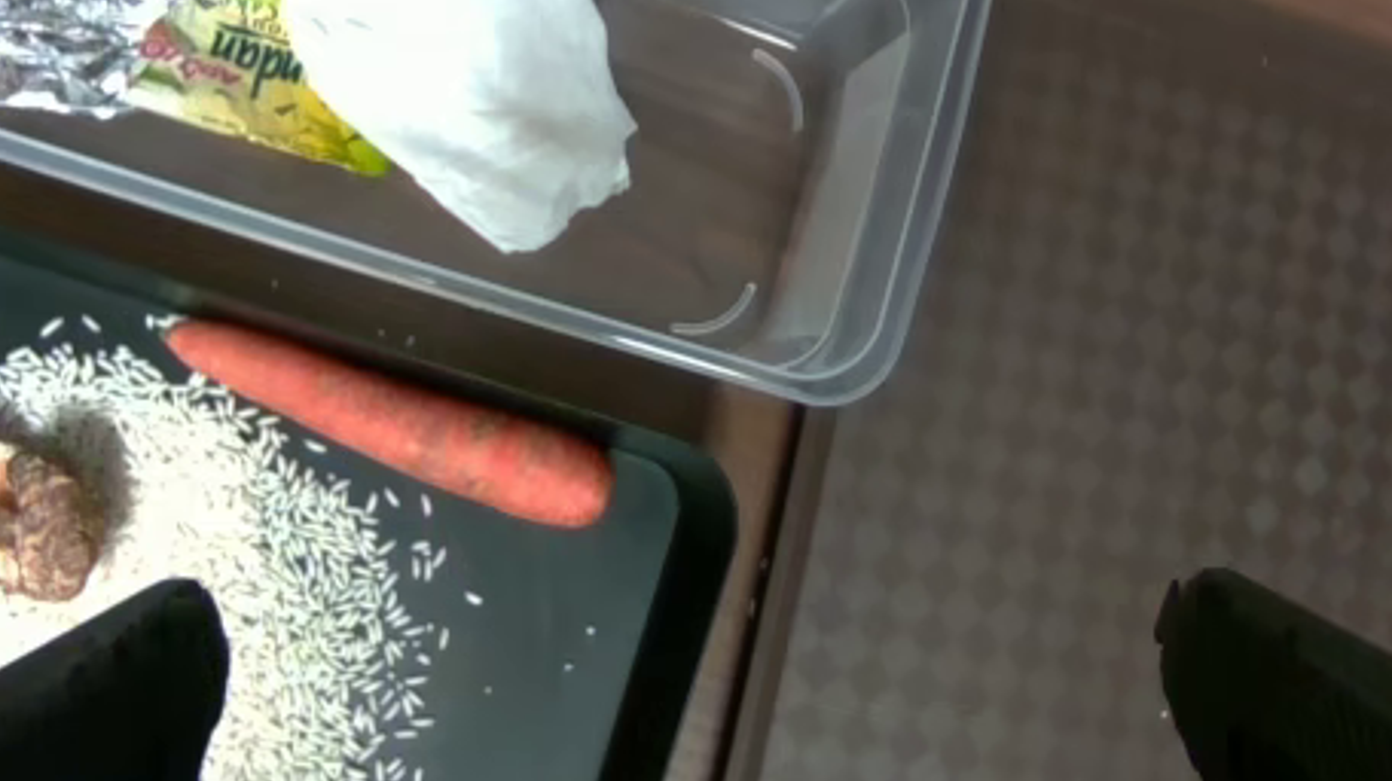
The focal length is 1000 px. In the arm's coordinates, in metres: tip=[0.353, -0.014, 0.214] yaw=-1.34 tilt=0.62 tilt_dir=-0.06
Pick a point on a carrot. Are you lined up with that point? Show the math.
Carrot: pixel (489, 456)
Where the gripper would land if it went straight down: (557, 479)
Offset right in the picture ≈ -0.020 m
Offset up in the picture ≈ 0.007 m
Picture right, in the arm's axes = (cos(yaw), sin(yaw)) = (cos(-1.34), sin(-1.34)) = (0.229, -0.973)
Picture up, in the arm's axes = (-sin(yaw), cos(yaw)) = (0.973, 0.229)
Move = offset right × picture right + offset up × picture up = -0.020 × (0.229, -0.973) + 0.007 × (0.973, 0.229) = (0.002, 0.021) m
Target = tip + move = (0.353, -0.014) + (0.002, 0.021) = (0.355, 0.007) m
Length of the move = √(0.002² + 0.021²) = 0.021 m
Lined up (within 0.02 m)? 0.021 ≥ 0.02, so no
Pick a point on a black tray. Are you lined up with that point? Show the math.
Black tray: pixel (599, 596)
Where the gripper would land if it went straight down: (557, 479)
Offset right in the picture ≈ 0.016 m
Offset up in the picture ≈ -0.038 m
Picture right, in the arm's axes = (cos(yaw), sin(yaw)) = (cos(-1.34), sin(-1.34)) = (0.229, -0.973)
Picture up, in the arm's axes = (-sin(yaw), cos(yaw)) = (0.973, 0.229)
Move = offset right × picture right + offset up × picture up = 0.016 × (0.229, -0.973) + (-0.038) × (0.973, 0.229) = (-0.033, -0.024) m
Target = tip + move = (0.353, -0.014) + (-0.033, -0.024) = (0.320, -0.038) m
Length of the move = √((-0.033)² + (-0.024)²) = 0.041 m
Lined up (within 0.02 m)? 0.041 ≥ 0.02, so no
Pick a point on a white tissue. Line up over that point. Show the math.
White tissue: pixel (450, 41)
Where the gripper would land if it went straight down: (557, 479)
Offset right in the picture ≈ -0.036 m
Offset up in the picture ≈ 0.127 m
Picture right, in the arm's axes = (cos(yaw), sin(yaw)) = (cos(-1.34), sin(-1.34)) = (0.229, -0.973)
Picture up, in the arm's axes = (-sin(yaw), cos(yaw)) = (0.973, 0.229)
Move = offset right × picture right + offset up × picture up = -0.036 × (0.229, -0.973) + 0.127 × (0.973, 0.229) = (0.115, 0.064) m
Target = tip + move = (0.353, -0.014) + (0.115, 0.064) = (0.468, 0.050) m
Length of the move = √(0.115² + 0.064²) = 0.132 m
Already lined up (within 0.02 m)? 0.132 ≥ 0.02, so no
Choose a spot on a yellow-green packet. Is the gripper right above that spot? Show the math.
Yellow-green packet: pixel (218, 74)
Where the gripper would land if it went straight down: (557, 479)
Offset right in the picture ≈ -0.103 m
Offset up in the picture ≈ 0.117 m
Picture right, in the arm's axes = (cos(yaw), sin(yaw)) = (cos(-1.34), sin(-1.34)) = (0.229, -0.973)
Picture up, in the arm's axes = (-sin(yaw), cos(yaw)) = (0.973, 0.229)
Move = offset right × picture right + offset up × picture up = -0.103 × (0.229, -0.973) + 0.117 × (0.973, 0.229) = (0.090, 0.127) m
Target = tip + move = (0.353, -0.014) + (0.090, 0.127) = (0.443, 0.113) m
Length of the move = √(0.090² + 0.127²) = 0.156 m
Lined up (within 0.02 m)? 0.156 ≥ 0.02, so no
